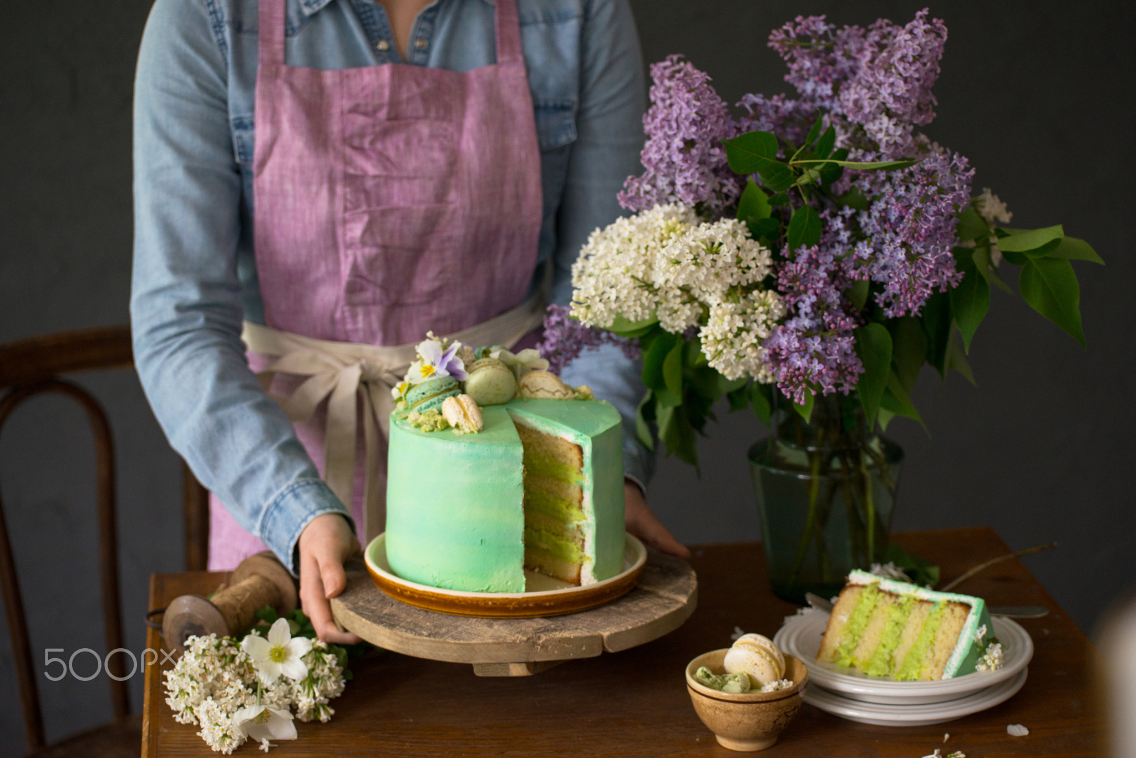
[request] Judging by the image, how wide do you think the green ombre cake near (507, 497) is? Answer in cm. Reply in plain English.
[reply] 19.0 cm, roughly.
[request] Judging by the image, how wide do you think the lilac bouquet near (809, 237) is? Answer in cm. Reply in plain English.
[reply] 38.7 cm, roughly.
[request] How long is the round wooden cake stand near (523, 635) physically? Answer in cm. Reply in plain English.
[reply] I'd say 26.0 cm.
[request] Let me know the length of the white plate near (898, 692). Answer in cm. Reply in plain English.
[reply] 18.4 cm.
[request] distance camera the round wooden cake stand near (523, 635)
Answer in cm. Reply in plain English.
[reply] About 113.4 cm from the camera.
